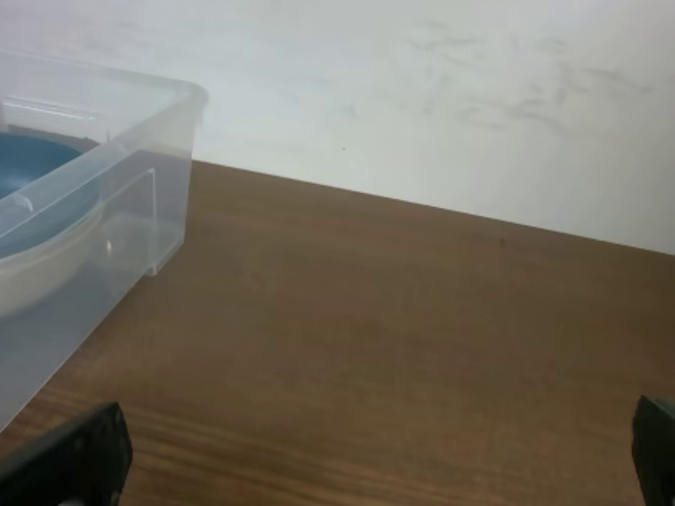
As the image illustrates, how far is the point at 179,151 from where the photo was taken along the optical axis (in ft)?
1.297

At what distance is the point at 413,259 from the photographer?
0.499m

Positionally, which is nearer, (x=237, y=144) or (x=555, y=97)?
(x=555, y=97)

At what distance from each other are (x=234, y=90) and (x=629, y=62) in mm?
444

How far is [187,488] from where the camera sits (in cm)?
26.5

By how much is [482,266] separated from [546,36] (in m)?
0.257

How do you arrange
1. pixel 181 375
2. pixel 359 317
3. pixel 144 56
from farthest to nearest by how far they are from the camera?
pixel 144 56
pixel 359 317
pixel 181 375

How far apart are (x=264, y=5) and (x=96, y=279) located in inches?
14.36

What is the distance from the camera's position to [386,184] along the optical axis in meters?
0.620

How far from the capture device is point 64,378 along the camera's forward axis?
317 millimetres

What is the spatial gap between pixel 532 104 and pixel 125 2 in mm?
470

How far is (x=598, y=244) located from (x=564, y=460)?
0.368m

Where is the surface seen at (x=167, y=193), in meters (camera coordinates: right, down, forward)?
(-0.132, -0.047, 0.401)

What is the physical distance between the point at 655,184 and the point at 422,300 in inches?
13.87

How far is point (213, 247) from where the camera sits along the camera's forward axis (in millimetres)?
470

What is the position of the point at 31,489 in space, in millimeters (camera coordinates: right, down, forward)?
(-44, 34, 75)

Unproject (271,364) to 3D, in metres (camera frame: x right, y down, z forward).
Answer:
(-0.045, 0.077, 0.350)

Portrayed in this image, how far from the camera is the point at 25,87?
43.9 centimetres

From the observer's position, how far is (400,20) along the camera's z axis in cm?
53.3

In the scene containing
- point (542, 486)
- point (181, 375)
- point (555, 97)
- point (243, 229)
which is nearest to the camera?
point (542, 486)

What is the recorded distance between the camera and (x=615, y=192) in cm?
58.2

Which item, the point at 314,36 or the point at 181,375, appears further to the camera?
the point at 314,36
